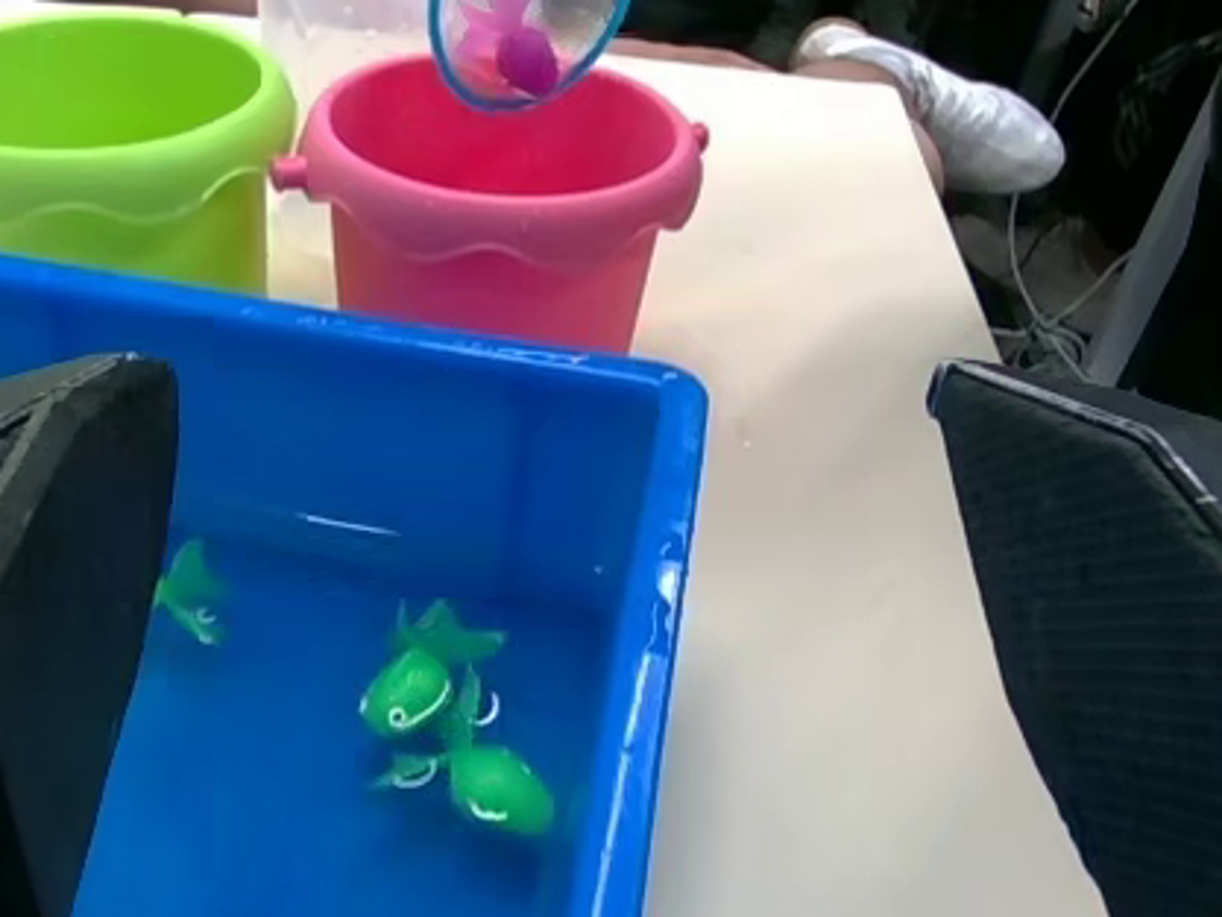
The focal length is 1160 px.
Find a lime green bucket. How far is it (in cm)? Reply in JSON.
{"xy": [133, 171], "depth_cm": 29.9}
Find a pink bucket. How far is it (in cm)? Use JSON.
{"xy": [505, 224], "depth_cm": 29.0}
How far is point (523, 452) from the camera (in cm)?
26.4
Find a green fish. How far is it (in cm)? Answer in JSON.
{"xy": [186, 590], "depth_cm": 29.2}
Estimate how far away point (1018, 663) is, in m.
0.085
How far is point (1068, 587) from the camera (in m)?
0.077
